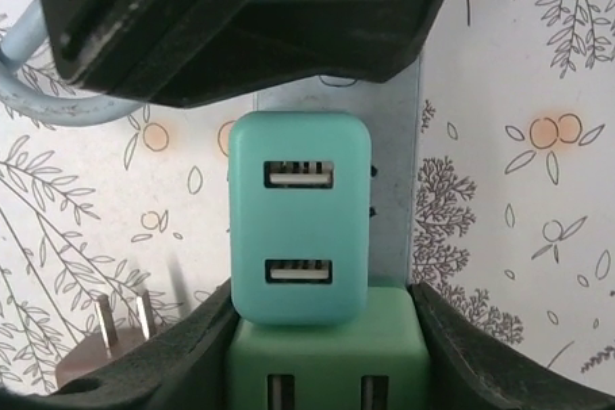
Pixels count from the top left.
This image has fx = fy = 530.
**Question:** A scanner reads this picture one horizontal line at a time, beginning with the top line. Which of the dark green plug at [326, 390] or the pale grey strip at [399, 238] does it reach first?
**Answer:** the pale grey strip

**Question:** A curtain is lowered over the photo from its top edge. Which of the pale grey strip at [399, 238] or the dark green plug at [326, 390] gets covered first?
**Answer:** the pale grey strip

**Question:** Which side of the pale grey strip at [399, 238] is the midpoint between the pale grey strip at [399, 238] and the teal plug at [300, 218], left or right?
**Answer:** left

